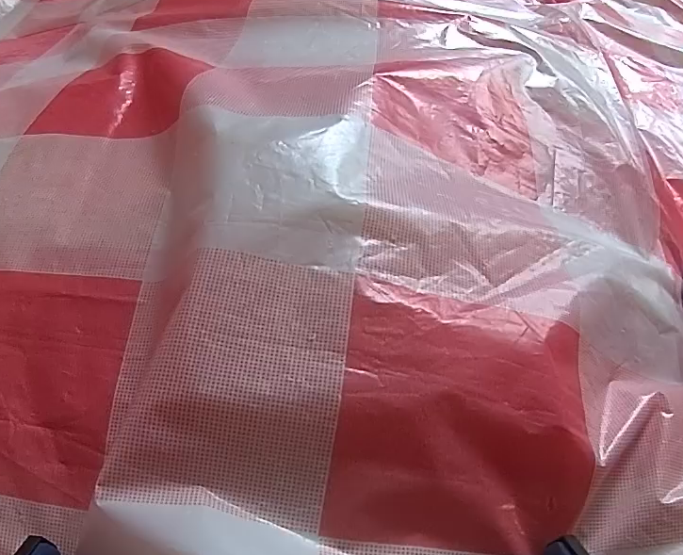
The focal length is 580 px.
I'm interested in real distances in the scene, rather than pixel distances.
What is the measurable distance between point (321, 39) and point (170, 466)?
0.184 m

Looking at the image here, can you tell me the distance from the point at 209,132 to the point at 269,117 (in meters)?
0.017

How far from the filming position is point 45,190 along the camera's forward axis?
5.77 inches

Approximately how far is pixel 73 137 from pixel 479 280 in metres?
0.125

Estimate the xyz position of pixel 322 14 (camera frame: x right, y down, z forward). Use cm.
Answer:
(-0.6, -11.8, 24.0)

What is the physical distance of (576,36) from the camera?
274 mm

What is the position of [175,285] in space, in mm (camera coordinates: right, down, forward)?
(-35, 1, 119)

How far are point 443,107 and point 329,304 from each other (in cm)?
9.4

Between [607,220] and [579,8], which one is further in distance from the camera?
[579,8]

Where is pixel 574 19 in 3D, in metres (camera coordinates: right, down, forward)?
(0.134, -0.154, 0.295)

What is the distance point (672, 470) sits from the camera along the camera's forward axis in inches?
4.40

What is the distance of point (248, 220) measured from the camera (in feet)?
0.414

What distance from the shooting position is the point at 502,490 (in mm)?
105

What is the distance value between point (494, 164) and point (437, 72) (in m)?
0.048

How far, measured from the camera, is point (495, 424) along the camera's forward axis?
109 millimetres

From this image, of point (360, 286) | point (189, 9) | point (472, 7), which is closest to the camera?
point (360, 286)

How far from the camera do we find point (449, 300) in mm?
124

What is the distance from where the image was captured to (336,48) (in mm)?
218

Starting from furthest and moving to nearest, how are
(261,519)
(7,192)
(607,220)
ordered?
(607,220) → (7,192) → (261,519)

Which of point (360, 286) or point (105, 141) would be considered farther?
point (105, 141)

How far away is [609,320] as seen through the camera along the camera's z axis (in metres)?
0.139

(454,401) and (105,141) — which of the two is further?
(105,141)
